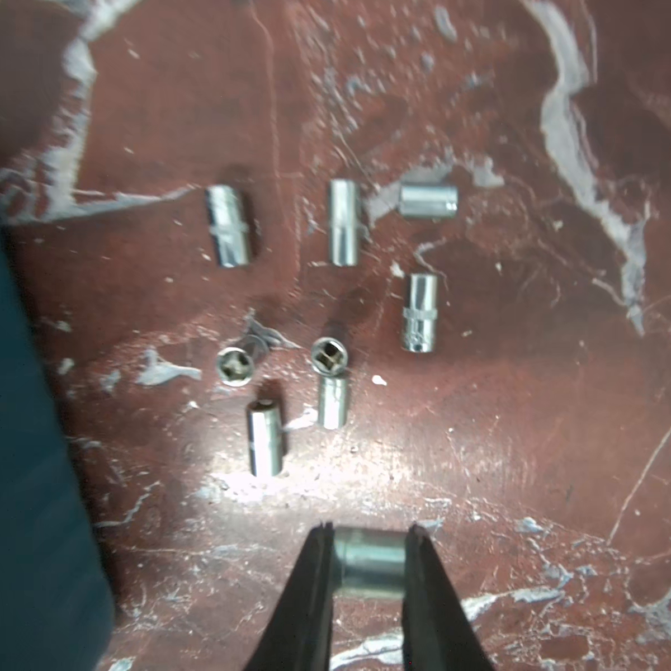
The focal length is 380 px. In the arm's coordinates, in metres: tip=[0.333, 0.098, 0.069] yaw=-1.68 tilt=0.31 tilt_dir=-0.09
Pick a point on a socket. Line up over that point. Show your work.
Socket: at (372, 562)
Where the gripper would land: (367, 544)
Offset right in the picture ≈ 0.002 m
Offset up in the picture ≈ 0.000 m
Picture right, in the arm's axes = (cos(yaw), sin(yaw)) = (cos(-1.68), sin(-1.68)) = (-0.109, -0.994)
Picture up, in the arm's axes = (-sin(yaw), cos(yaw)) = (0.994, -0.109)
Move = offset right × picture right + offset up × picture up = 0.002 × (-0.109, -0.994) + 0.000 × (0.994, -0.109) = (0.000, -0.002) m
New position = tip + move = (0.333, 0.098) + (0.000, -0.002) = (0.333, 0.096) m
Distance to move = √(0.000² + (-0.002)²) = 0.002 m
Lined up already (within 0.02 m)? 0.002 < 0.02, so yes
